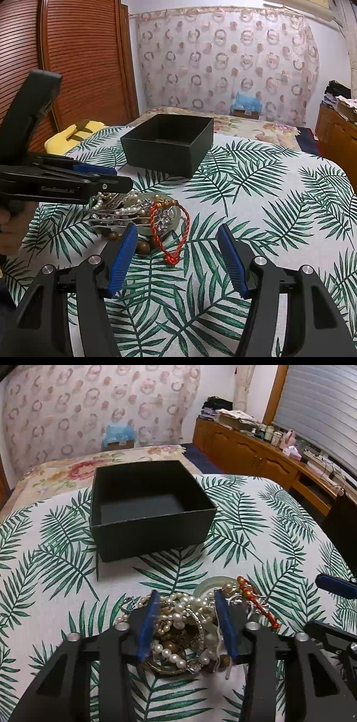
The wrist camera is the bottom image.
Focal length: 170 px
Which has more distance from the camera: the open black box at x=150, y=530 or the wooden dresser at x=257, y=456?
The wooden dresser is further away.

which one closer to camera, the floral cover at x=78, y=469 or the surface at x=90, y=544?
Looks like the surface at x=90, y=544.

Which sits closer to the camera, the surface at x=131, y=597 or the surface at x=145, y=477, in this frame?
I'd say the surface at x=131, y=597.

